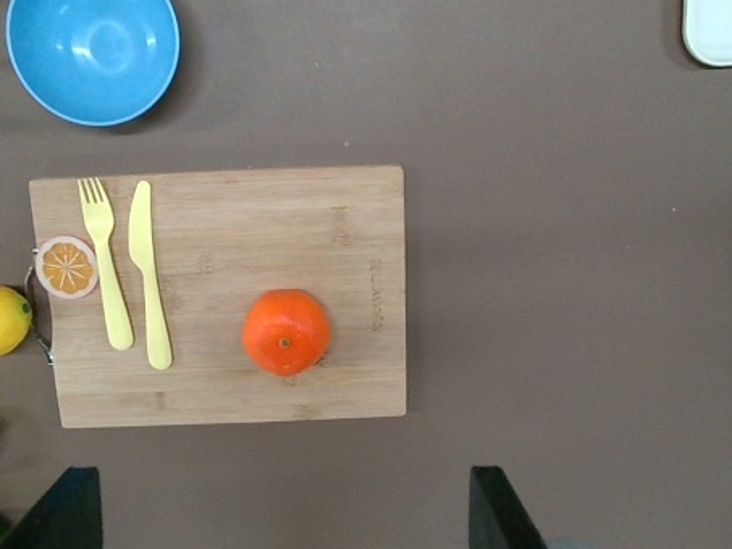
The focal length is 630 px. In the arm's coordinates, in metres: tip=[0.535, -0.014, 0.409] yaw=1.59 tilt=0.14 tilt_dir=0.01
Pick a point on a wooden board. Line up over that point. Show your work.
Wooden board: pixel (241, 233)
Spot straight below the gripper: (314, 210)
Error right in the picture ≈ -0.065 m
Error up in the picture ≈ -0.019 m
Picture right, in the arm's axes = (cos(yaw), sin(yaw)) = (cos(1.59), sin(1.59)) = (-0.019, 1.000)
Picture up, in the arm's axes = (-sin(yaw), cos(yaw)) = (-1.000, -0.019)
Move = error right × picture right + error up × picture up = -0.065 × (-0.019, 1.000) + (-0.019) × (-1.000, -0.019) = (0.020, -0.065) m
Goal = tip + move = (0.535, -0.014) + (0.020, -0.065) = (0.555, -0.079) m
Distance to move = √(0.020² + (-0.065)²) = 0.068 m
Lined up to begin with (within 0.02 m)? 0.068 ≥ 0.02, so no
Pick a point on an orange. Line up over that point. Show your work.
Orange: pixel (286, 333)
Spot straight below the gripper: (314, 210)
Error right in the picture ≈ -0.024 m
Error up in the picture ≈ -0.092 m
Picture right, in the arm's axes = (cos(yaw), sin(yaw)) = (cos(1.59), sin(1.59)) = (-0.019, 1.000)
Picture up, in the arm's axes = (-sin(yaw), cos(yaw)) = (-1.000, -0.019)
Move = error right × picture right + error up × picture up = -0.024 × (-0.019, 1.000) + (-0.092) × (-1.000, -0.019) = (0.092, -0.022) m
Goal = tip + move = (0.535, -0.014) + (0.092, -0.022) = (0.627, -0.036) m
Distance to move = √(0.092² + (-0.022)²) = 0.095 m
Lined up to begin with (within 0.02 m)? 0.095 ≥ 0.02, so no
